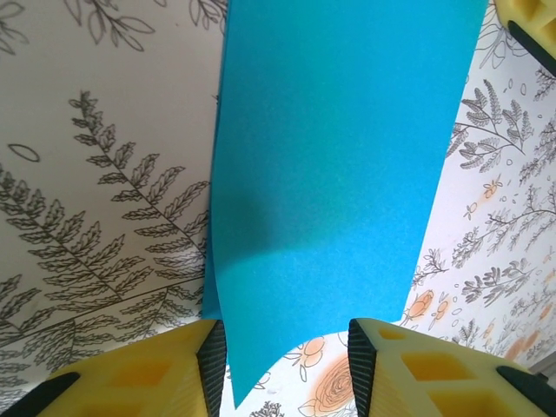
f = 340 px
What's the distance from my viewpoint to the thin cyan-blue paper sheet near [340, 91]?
9.9 cm
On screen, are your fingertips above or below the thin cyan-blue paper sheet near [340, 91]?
below
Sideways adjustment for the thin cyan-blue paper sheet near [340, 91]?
1.6 cm to the right
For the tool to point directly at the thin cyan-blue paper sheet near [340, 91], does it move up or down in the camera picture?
up
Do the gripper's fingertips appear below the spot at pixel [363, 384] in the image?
no
